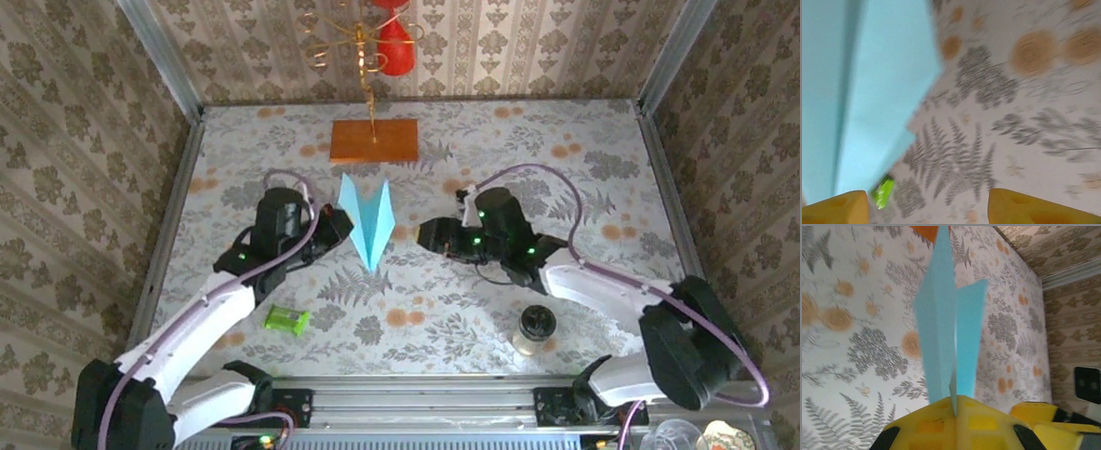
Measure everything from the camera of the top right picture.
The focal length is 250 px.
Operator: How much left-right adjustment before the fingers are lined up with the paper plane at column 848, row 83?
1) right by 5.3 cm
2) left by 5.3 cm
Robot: 2)
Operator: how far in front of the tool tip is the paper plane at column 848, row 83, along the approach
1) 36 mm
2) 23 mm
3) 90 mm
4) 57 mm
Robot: 3)
